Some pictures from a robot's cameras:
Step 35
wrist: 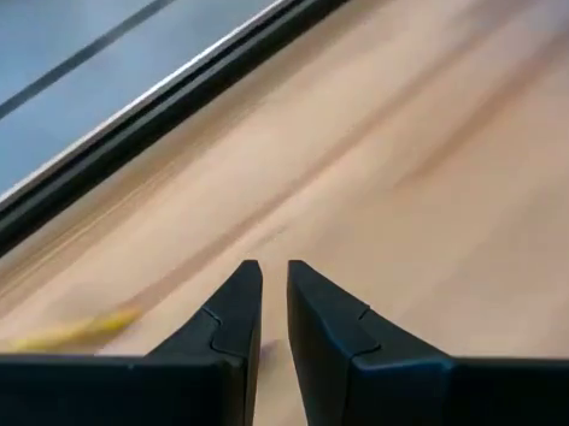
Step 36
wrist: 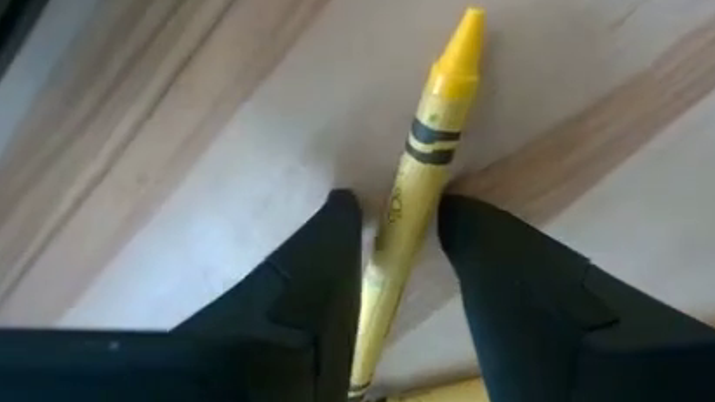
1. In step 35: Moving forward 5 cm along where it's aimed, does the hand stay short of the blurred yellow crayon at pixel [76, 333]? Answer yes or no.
yes
